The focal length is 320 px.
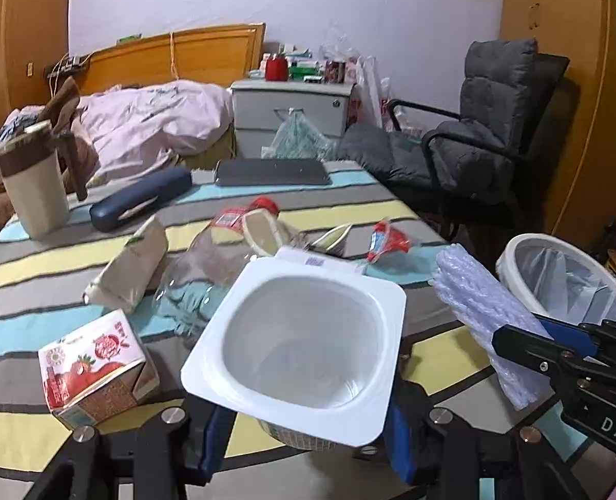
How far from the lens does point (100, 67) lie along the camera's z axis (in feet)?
4.262

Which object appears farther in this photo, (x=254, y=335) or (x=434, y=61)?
(x=434, y=61)

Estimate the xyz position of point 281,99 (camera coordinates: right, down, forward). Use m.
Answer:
(-0.084, -0.490, 0.943)

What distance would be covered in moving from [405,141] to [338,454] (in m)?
0.855

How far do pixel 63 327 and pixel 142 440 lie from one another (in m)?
0.210

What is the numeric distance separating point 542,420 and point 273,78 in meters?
1.111

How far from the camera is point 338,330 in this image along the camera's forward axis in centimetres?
10.8

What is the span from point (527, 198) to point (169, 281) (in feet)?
2.677

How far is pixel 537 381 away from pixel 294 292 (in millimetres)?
152

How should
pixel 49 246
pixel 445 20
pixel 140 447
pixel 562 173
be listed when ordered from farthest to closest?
pixel 445 20 > pixel 562 173 > pixel 49 246 > pixel 140 447

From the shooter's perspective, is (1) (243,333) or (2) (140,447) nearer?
(2) (140,447)

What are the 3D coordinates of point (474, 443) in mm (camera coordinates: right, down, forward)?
(41, 46, 59)

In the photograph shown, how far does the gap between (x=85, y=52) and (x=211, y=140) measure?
1.476 m

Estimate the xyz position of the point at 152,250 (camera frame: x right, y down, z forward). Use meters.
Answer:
(-0.129, -0.002, 0.240)

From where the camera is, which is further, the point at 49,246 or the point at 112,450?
the point at 49,246

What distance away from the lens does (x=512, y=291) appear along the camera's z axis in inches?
11.11

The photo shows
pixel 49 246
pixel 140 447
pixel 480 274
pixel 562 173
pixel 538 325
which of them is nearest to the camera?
pixel 140 447

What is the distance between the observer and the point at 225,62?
1.211 meters

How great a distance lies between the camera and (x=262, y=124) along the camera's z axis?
1.000m

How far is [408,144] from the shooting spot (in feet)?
2.702

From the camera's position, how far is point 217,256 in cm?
20.1

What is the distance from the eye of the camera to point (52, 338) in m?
0.185

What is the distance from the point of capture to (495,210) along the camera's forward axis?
69.4 cm
